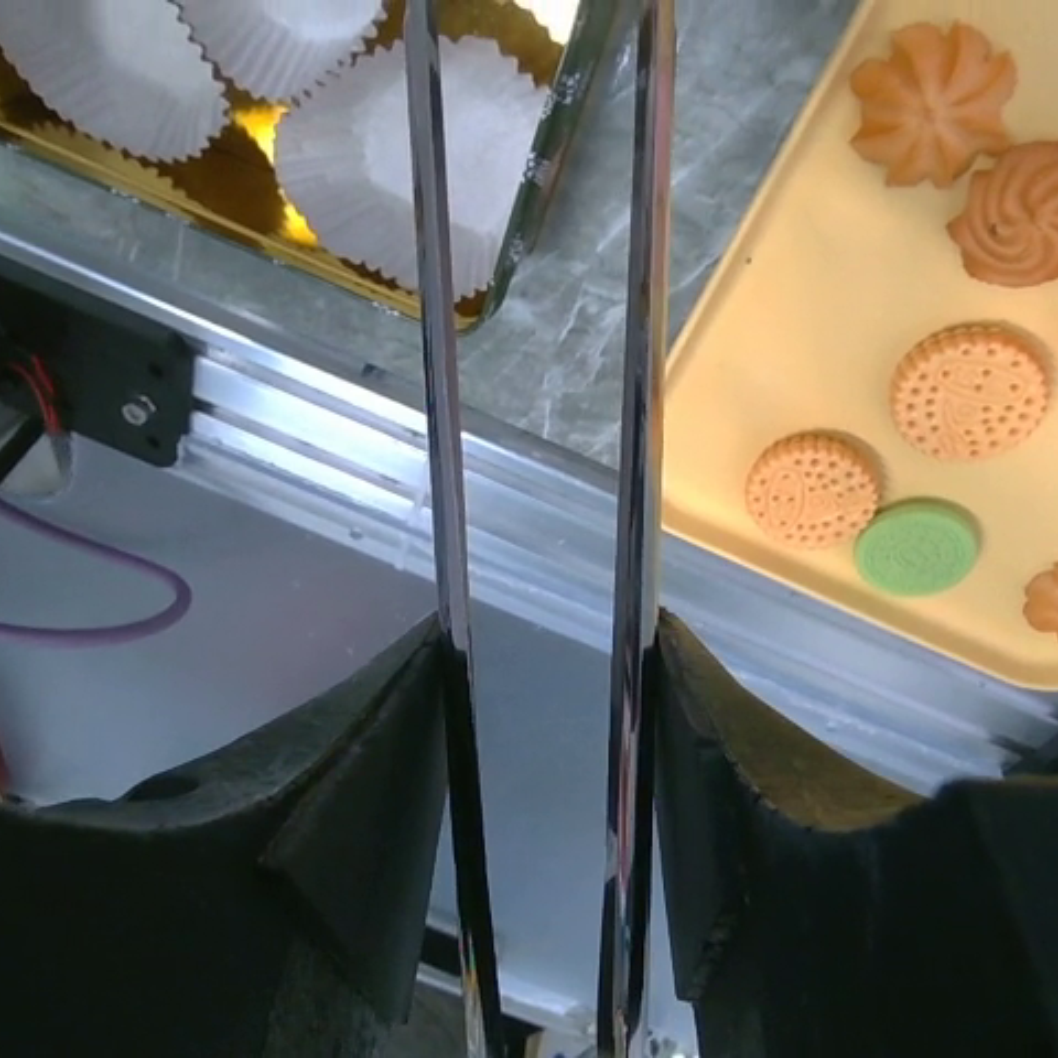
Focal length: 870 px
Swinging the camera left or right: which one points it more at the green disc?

Right

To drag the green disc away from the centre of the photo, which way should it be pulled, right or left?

Right

